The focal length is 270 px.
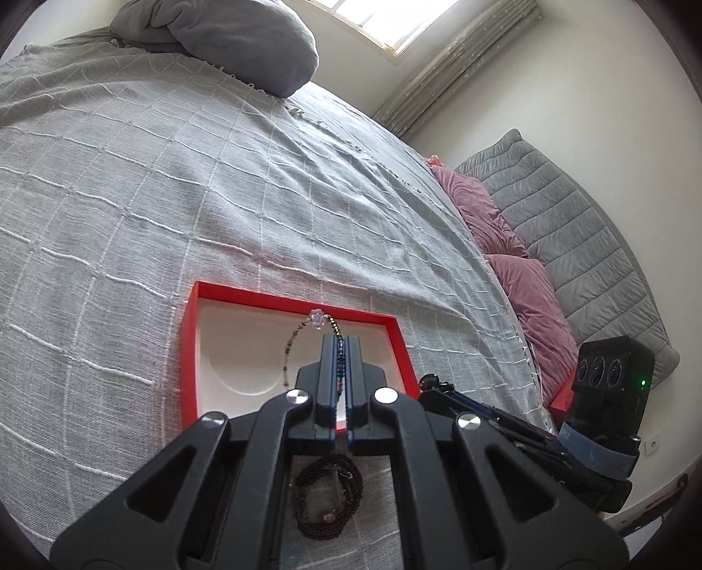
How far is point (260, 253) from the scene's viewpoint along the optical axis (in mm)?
257

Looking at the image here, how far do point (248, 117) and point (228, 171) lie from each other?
0.666ft

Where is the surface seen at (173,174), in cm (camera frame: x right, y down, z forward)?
(-18.0, -11.1, 23.9)

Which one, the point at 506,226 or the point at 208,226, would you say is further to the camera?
the point at 506,226

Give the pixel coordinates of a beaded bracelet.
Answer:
(293, 338)

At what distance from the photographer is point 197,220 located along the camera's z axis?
232 mm

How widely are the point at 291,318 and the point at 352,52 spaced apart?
2300mm

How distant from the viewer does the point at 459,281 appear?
59.3cm

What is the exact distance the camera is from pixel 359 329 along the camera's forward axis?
0.227 meters

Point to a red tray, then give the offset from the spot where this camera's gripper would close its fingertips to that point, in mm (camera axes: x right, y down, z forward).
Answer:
[190, 347], offset (-78, 2, -8)

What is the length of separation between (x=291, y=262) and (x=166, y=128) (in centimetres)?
25.7

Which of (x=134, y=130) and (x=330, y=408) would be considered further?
(x=134, y=130)

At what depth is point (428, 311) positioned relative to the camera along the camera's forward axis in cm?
39.1

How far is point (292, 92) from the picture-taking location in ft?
2.025

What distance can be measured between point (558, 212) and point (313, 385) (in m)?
1.547

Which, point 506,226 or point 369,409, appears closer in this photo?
point 369,409

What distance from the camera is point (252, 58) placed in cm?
46.0

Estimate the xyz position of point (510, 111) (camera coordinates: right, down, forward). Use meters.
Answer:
(1.320, -1.279, 1.484)

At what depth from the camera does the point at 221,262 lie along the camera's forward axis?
0.224 meters
